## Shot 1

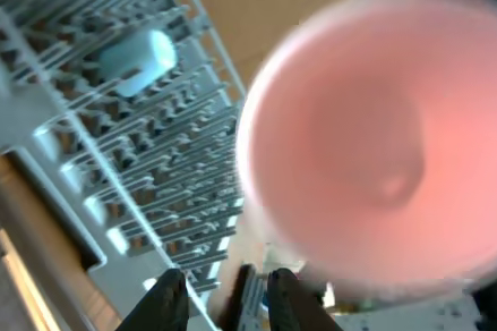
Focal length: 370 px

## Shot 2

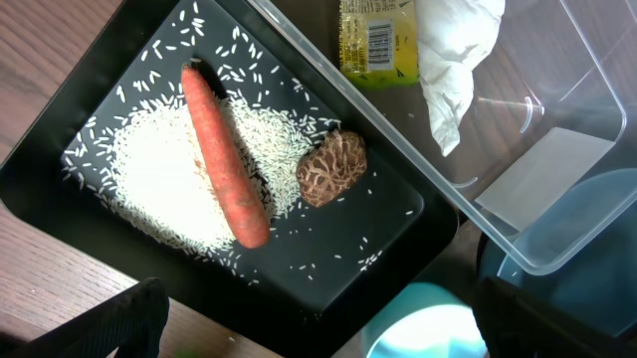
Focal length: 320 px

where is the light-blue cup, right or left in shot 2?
right
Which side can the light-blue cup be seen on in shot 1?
left
